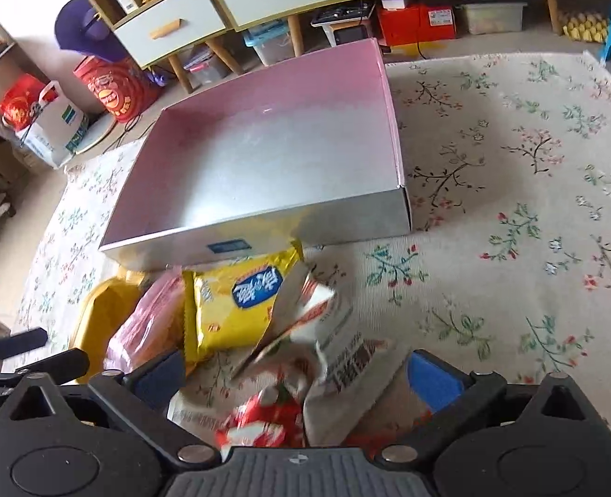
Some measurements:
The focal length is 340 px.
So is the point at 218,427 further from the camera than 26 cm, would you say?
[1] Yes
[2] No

2

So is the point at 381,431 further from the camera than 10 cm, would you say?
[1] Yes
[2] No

1

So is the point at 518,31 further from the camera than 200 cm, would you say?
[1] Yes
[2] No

2

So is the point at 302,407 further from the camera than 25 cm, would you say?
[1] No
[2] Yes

1

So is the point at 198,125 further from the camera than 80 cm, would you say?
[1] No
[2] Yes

1

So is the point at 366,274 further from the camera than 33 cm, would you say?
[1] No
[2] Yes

1

